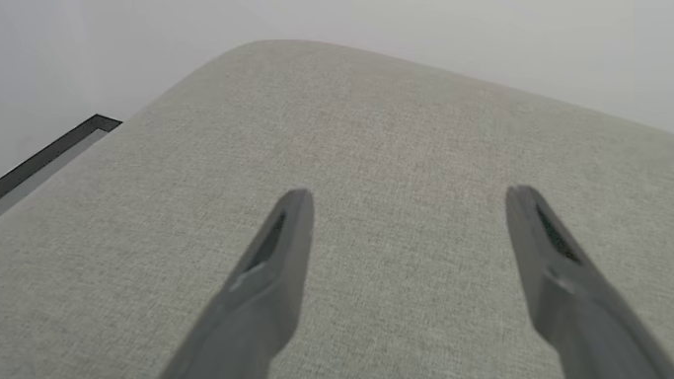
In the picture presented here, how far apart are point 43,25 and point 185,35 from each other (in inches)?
7.07

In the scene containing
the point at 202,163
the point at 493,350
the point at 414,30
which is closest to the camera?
the point at 493,350

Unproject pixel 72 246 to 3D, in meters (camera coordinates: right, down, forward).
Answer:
(-0.130, 0.027, 0.261)

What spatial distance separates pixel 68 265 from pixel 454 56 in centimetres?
45.6

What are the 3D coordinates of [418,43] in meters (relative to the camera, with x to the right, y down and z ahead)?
(0.097, -0.179, 0.570)

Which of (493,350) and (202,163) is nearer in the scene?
(493,350)

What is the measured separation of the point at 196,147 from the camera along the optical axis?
1.043 ft

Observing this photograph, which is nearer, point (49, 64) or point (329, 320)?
point (329, 320)

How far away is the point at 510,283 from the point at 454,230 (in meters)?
0.043

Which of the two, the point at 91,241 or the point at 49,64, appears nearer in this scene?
the point at 91,241

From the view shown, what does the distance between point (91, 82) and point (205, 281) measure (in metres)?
0.643

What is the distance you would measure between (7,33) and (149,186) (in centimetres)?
49.1

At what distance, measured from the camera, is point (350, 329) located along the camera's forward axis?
0.738 feet

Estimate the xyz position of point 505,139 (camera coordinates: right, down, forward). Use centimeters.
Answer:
(12.1, -3.6, 33.8)

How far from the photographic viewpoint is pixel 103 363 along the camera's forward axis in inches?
8.49

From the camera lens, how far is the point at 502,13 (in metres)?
0.513

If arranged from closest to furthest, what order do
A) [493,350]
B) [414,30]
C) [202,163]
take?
[493,350], [202,163], [414,30]

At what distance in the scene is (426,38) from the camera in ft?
1.848

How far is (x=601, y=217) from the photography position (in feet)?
0.921

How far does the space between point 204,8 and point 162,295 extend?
1.608 feet

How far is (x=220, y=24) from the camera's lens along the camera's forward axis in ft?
2.088

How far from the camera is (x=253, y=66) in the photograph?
0.403m

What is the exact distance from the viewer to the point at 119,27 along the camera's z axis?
2.249ft
